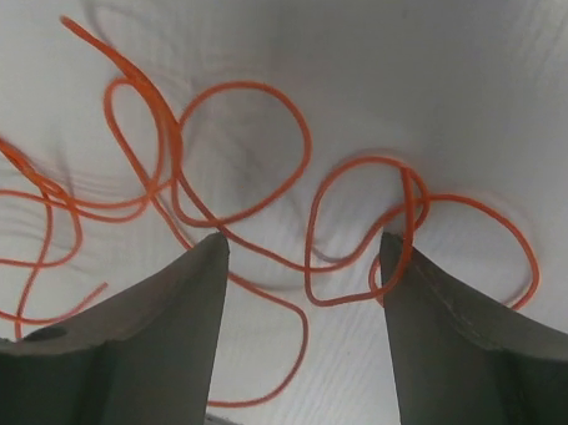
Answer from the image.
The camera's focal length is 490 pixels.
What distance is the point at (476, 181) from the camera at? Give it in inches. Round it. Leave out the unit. 5
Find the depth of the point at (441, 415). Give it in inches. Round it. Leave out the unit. 3
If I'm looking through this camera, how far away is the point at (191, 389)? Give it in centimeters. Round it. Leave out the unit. 11
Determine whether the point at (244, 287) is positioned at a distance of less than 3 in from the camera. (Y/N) N
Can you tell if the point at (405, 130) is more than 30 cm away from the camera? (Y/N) N
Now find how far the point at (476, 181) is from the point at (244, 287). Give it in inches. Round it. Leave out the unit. 3
